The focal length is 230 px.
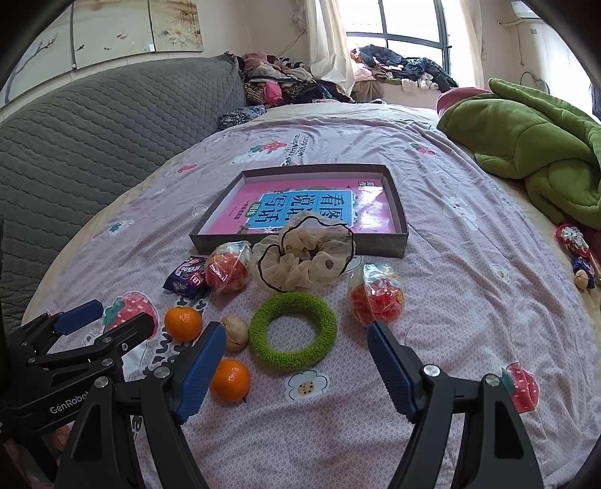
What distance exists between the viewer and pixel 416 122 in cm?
70.0

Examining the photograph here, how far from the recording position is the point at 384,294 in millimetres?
173

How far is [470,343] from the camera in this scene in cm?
16.4

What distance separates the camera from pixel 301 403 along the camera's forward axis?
158 mm

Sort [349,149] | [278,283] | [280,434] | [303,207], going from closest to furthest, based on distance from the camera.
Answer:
[280,434] < [278,283] < [303,207] < [349,149]

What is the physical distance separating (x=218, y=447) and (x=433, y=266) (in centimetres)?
29.1

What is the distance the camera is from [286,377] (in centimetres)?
17.8

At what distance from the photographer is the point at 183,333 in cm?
20.3

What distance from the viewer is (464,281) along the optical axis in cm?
21.9

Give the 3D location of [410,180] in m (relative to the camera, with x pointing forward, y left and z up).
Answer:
(0.409, -0.229, 0.168)

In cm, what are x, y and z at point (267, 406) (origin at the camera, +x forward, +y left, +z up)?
(16.1, 2.5, -11.6)

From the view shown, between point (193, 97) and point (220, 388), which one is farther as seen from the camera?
point (193, 97)

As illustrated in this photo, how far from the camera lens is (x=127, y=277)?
1.003 feet

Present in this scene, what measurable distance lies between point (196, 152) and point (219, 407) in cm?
86.2

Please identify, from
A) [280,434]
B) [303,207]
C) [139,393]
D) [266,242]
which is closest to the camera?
[139,393]

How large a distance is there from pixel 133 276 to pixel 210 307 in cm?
18.1

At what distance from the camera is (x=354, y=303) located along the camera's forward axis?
188 millimetres

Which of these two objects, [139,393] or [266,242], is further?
[266,242]

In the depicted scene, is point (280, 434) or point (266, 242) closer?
point (280, 434)

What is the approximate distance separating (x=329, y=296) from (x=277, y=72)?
211.5cm

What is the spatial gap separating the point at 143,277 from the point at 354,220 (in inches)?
13.19

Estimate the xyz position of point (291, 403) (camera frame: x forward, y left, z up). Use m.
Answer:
(0.159, 0.005, -0.111)

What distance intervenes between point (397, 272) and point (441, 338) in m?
0.096
